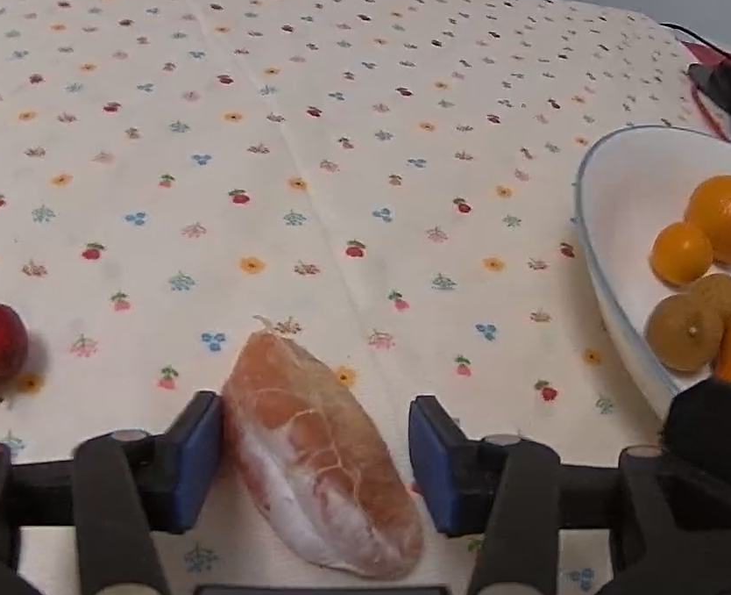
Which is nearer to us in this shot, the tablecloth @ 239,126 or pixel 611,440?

Pixel 611,440

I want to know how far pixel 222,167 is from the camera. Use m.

About 0.240 m

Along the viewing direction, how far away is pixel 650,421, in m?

About 0.201 m

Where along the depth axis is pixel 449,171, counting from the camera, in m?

About 0.268 m

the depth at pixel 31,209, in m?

About 0.203 m

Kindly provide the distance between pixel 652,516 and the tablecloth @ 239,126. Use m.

About 0.227 m

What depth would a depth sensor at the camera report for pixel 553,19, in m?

About 0.445 m

